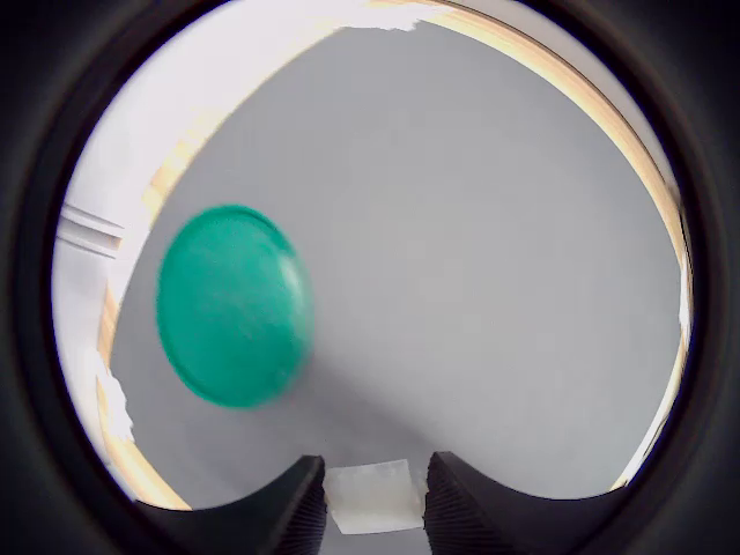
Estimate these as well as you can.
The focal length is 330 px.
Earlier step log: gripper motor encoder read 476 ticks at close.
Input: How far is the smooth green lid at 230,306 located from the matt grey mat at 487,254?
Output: 10.9 cm
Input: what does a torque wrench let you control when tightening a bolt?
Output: the tightening torque
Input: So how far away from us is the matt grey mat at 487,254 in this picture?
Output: 12.6 cm
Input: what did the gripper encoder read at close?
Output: It read 476 ticks at close.
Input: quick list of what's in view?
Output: round green object, grey surface, gripper jaws, whitish block
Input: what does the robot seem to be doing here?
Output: It looks like it's moving a small whitish piece held in the gripper over a grey surface.
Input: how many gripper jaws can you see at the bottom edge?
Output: Two dark jaws are visible.
